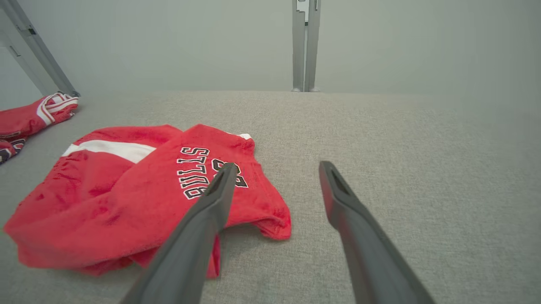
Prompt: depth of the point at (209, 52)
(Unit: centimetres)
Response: approximately 70.2 cm

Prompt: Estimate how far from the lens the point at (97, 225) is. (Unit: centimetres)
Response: approximately 14.4 cm

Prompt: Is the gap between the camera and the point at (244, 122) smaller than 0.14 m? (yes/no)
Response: no

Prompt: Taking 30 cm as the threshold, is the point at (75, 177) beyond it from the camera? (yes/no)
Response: no

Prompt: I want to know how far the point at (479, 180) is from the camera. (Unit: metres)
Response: approximately 0.236 m

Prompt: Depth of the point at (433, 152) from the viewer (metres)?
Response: approximately 0.272 m

